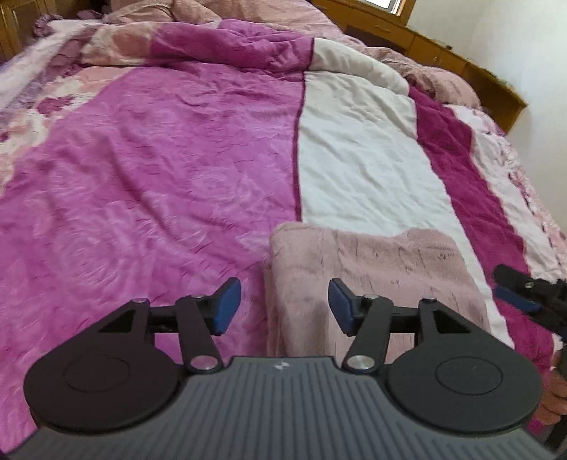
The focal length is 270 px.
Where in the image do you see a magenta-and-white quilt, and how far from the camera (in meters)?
[354, 159], 0.400 meters

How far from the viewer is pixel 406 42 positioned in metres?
1.765

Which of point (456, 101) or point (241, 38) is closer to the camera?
point (241, 38)

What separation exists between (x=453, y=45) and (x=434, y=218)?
2976mm

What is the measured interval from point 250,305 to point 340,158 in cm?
27.2

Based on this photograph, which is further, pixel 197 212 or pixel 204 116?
pixel 204 116

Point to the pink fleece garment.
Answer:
(372, 276)

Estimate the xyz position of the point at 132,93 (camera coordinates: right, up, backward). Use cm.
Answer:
(-29.1, 24.7, -40.6)

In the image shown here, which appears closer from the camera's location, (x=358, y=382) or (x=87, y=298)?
(x=358, y=382)

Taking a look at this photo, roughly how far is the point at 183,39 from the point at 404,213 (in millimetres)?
583

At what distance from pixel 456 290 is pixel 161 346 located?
259 mm

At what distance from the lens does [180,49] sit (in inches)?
18.98

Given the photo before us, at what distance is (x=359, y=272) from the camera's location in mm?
218

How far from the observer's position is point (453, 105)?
0.736m

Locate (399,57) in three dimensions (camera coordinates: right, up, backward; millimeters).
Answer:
(353, 502, -638)

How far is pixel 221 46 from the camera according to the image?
488 millimetres

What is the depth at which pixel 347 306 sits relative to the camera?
0.337ft

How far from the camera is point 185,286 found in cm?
21.0

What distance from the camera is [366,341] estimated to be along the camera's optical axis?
69mm
